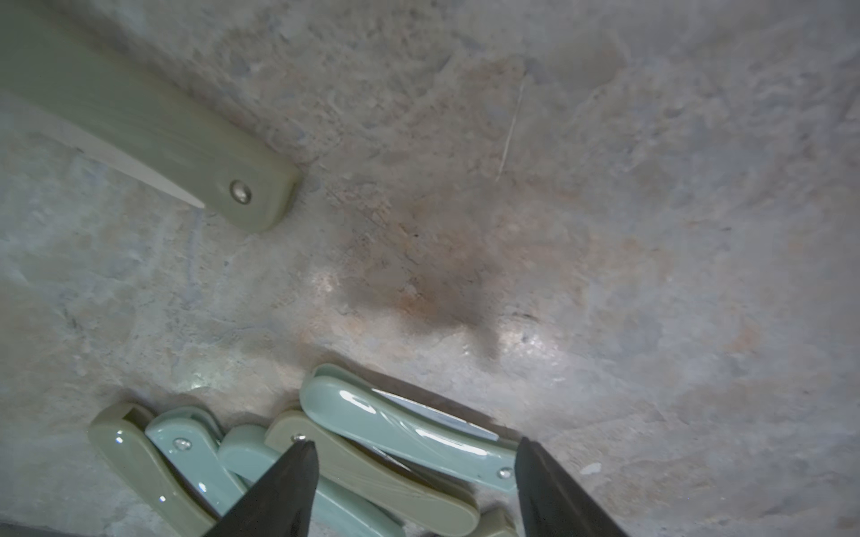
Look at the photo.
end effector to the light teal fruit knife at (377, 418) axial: 0.012 m
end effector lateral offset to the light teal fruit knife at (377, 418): left: 0.015 m
